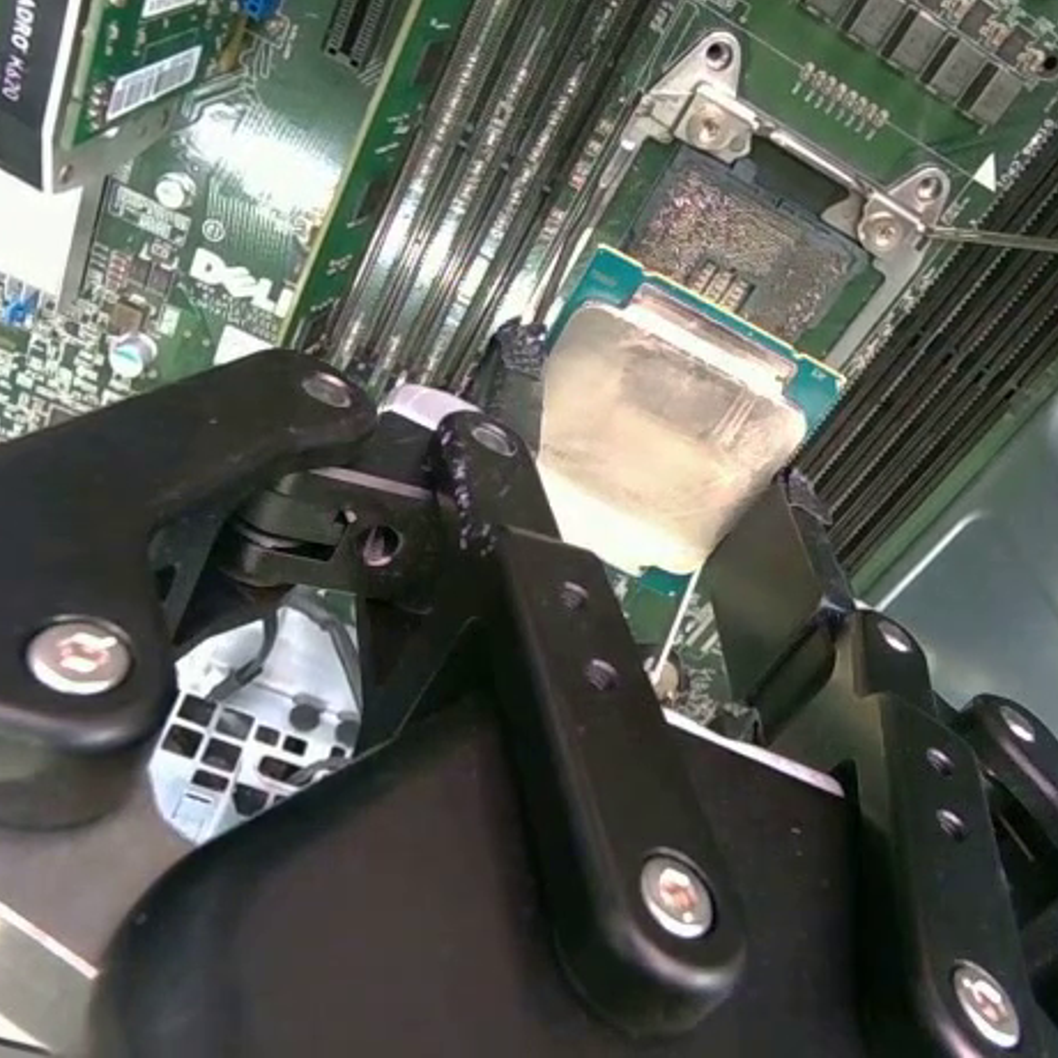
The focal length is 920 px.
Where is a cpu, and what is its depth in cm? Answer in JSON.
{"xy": [679, 415], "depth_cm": 14.0}
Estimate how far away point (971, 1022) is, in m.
0.064
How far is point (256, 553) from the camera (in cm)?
10.0
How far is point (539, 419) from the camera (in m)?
0.136
